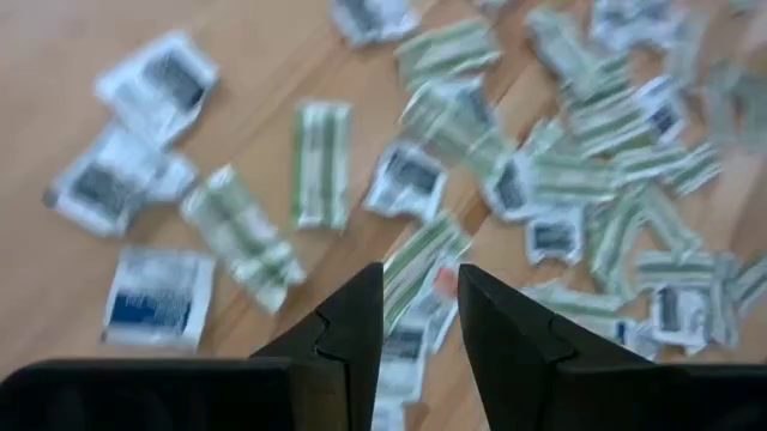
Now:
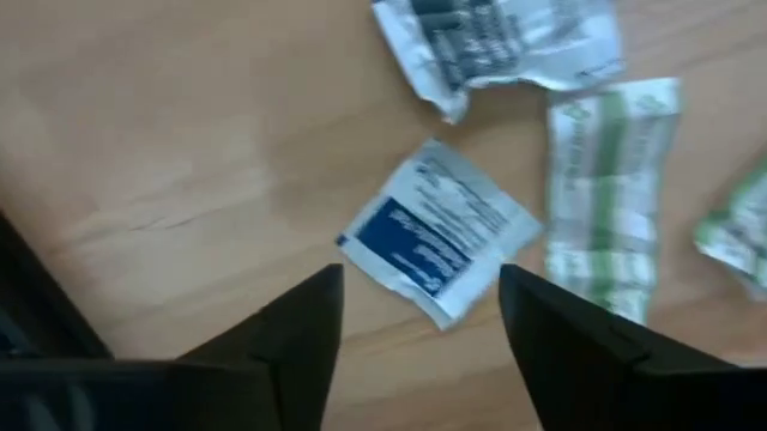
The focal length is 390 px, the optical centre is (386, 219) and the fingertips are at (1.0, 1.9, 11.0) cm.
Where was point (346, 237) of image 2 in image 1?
[106, 331]
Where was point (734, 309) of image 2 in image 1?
[347, 244]
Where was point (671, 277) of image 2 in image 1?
[302, 247]
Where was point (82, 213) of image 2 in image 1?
out of view
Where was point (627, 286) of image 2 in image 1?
[282, 264]
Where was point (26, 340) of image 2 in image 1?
out of view
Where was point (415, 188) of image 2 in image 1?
[132, 279]
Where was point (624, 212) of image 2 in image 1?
[255, 230]
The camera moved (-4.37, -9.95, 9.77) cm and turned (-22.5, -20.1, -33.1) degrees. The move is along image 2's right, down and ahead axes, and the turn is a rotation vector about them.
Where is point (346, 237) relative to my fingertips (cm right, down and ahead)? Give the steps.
In image 1: (106, 331)
Lens distortion: small
Corrected for the turn = (106, 331) rotated by (22.5, 20.1, 33.1) degrees = (295, 63)
Shift in y = 63 - 237 = -174 px
Pixels from centre = 63 - 219 = -156 px
Depth = (focal length * move down - pixels from centre * move ahead) / shift = (390 * (-9.95) - (-156) * 9.77) / (-174) = (-3880.5 - (-1524.12)) / (-174) = -2356.38 / (-174) = 13.5 cm
Right of the camera = (x - centre x) * depth / focal length = (346 - 386) * 13.5 / 390 = -1.4 cm
Down from the camera = (y - centre y) * depth / focal length = (237 - 219) * 13.5 / 390 = 0.6 cm
Offset = (right, down, depth) - fingertips = (-1.4, 0.6, 13.5) - (1.0, 1.9, 11.0) = (-2.4, -1.3, 2.5) cm
Between the fingers? no
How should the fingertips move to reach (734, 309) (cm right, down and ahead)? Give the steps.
In image 1: (347, 244)
Lens distortion: small
Corrected for the turn = (347, 244) rotated by (22.5, 20.1, 33.1) degrees = (520, 106)
Shift in x = 520 - 734 = -214 px
Pixels from centre = 520 - 386 = 134 px
Depth = (focal length * move right - pixels from centre * move ahead) / shift = (390 * (-4.37) - 134 * 9.77) / (-214) = (-1704.3 - 1309.18) / (-214) = -3013.48 / (-214) = 14.1 cm
Right of the camera ≈ 12.8 cm
Down from the camera ≈ 3.3 cm
Offset = (right, down, depth) - fingertips = (12.8, 3.3, 14.1) - (1.0, 1.9, 11.0) = (11.8, 1.4, 3.1) cm
Between the fingers? no
